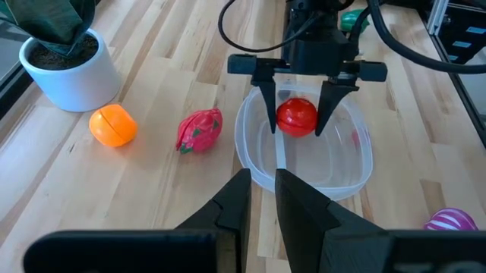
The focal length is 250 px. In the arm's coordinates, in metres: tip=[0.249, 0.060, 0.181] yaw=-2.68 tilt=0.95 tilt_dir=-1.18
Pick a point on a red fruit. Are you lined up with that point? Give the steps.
Red fruit: pixel (297, 117)
Where the gripper would land if it went straight down: (237, 256)
Offset right in the picture ≈ 0.069 m
Offset up in the picture ≈ 0.152 m
Picture right, in the arm's axes = (cos(yaw), sin(yaw)) = (cos(-2.68), sin(-2.68)) = (-0.895, -0.445)
Picture up, in the arm's axes = (-sin(yaw), cos(yaw)) = (0.445, -0.895)
Move = offset right * picture right + offset up * picture up = 0.069 * (-0.895, -0.445) + 0.152 * (0.445, -0.895) = (0.006, -0.167) m
Target = tip + move = (0.249, 0.060) + (0.006, -0.167) = (0.255, -0.107) m
Length of the move = sqrt(0.006^2 + (-0.167)^2) = 0.167 m
Lined up (within 0.02 m)? 0.167 >= 0.02, so no
